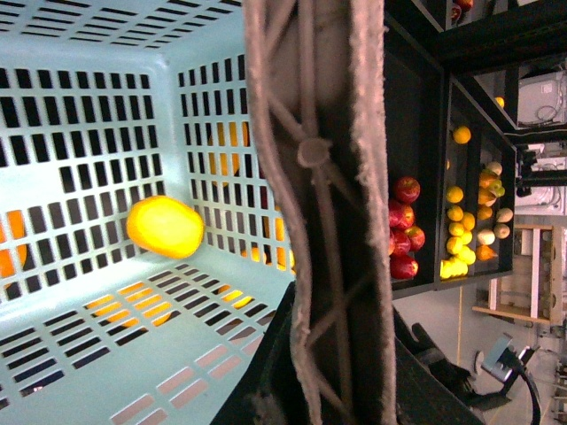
- range to the surface at (21, 207): 26.2 cm.
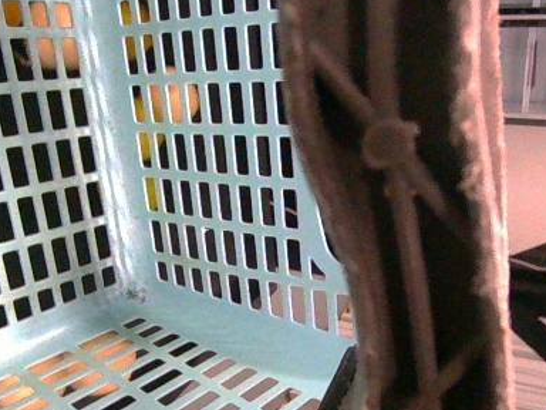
- range to the surface at (127, 137): 35.0 cm.
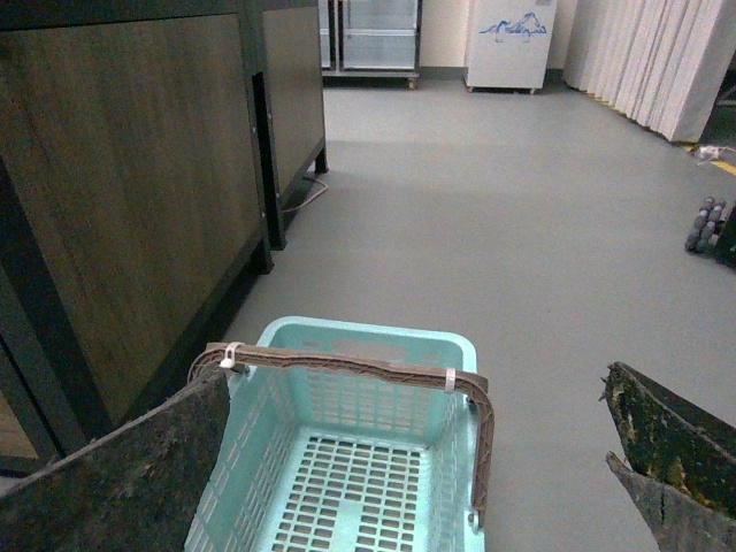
- range to the surface at (391, 400): 65.8 cm.
